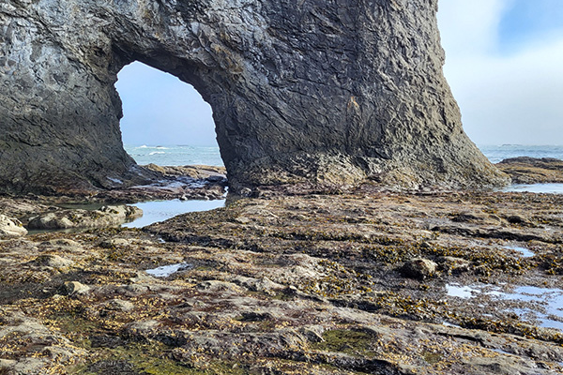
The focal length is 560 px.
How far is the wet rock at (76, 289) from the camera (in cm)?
623.9
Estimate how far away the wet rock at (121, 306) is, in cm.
552.2
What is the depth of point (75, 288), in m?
6.165
